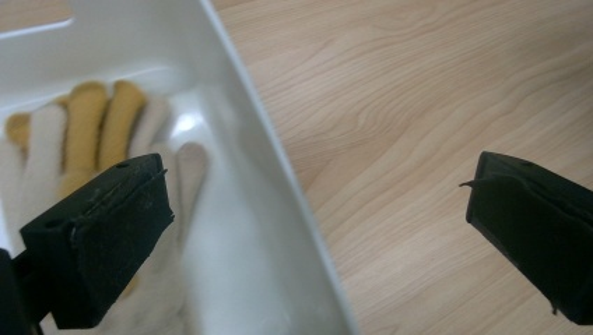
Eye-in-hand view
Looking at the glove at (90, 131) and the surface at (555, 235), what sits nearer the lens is the surface at (555, 235).
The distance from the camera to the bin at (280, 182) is 8.9in.
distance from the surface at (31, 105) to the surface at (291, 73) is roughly 7.2in
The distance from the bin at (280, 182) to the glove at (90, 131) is 5.1in.
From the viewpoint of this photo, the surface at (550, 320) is 10.0in away.
